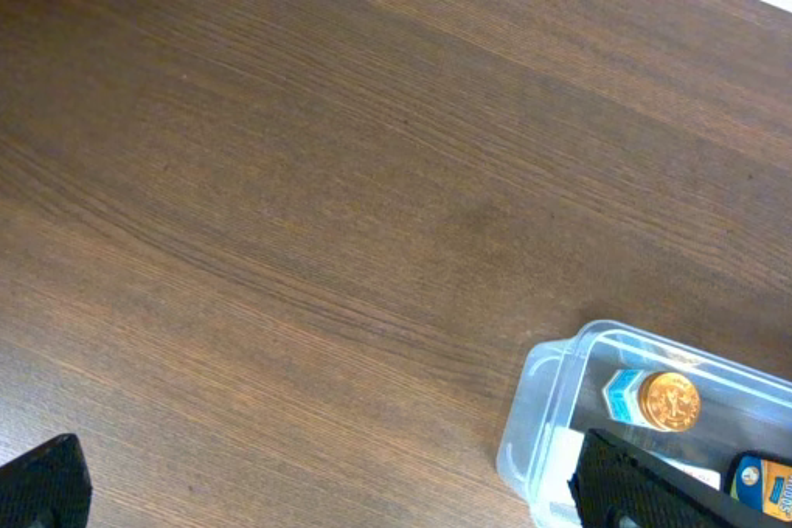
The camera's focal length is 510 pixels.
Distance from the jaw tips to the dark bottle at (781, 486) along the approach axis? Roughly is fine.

19 cm

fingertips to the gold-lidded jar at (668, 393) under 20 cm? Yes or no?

no

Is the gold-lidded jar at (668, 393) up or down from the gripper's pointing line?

down

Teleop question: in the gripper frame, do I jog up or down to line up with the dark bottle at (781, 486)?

down

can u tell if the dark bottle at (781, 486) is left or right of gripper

right

